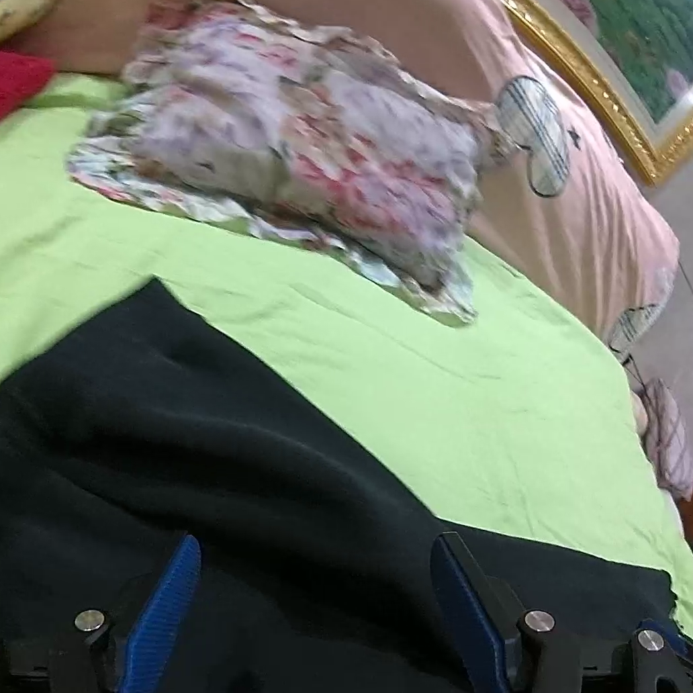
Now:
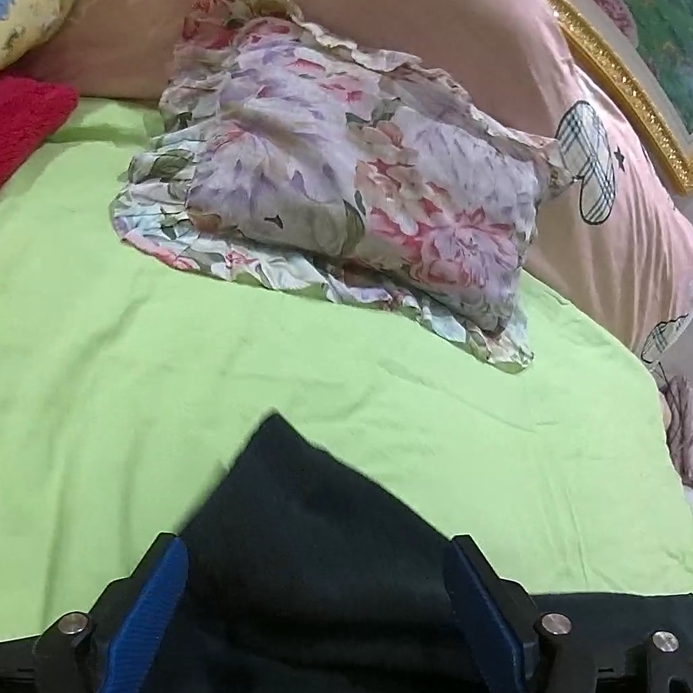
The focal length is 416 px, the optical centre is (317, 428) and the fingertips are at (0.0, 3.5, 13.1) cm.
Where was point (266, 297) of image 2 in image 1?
[190, 226]
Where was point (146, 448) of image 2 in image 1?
[51, 319]
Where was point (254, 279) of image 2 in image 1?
[181, 211]
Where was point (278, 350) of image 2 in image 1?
[190, 263]
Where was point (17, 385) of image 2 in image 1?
out of view
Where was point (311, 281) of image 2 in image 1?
[235, 216]
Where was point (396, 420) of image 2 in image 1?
[304, 334]
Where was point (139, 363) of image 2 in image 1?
[61, 260]
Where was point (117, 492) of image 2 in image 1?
[16, 348]
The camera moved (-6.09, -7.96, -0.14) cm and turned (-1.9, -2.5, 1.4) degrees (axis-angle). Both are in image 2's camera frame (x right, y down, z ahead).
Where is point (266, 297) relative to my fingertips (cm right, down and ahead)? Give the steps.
In image 1: (190, 226)
Lens distortion: too large to triangulate
Depth by eye ≈ 32.0 cm
Right of the camera ≈ -4.1 cm
Down from the camera ≈ -10.4 cm
Offset = (right, down, depth) − fingertips = (-4.1, -10.4, 32.0) − (0.0, 3.5, 13.1) = (-4.1, -13.9, 18.9) cm
Would the fingertips close on that exact spot? no
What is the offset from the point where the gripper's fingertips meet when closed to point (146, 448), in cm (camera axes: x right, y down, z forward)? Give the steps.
In image 1: (51, 319)
Lens distortion: too large to triangulate
Depth by eye ≈ 21.2 cm
Right of the camera ≈ -9.3 cm
Down from the camera ≈ 1.1 cm
Offset = (right, down, depth) − fingertips = (-9.3, 1.1, 21.2) − (0.0, 3.5, 13.1) = (-9.3, -2.4, 8.1) cm
Would the fingertips close on that exact spot? no
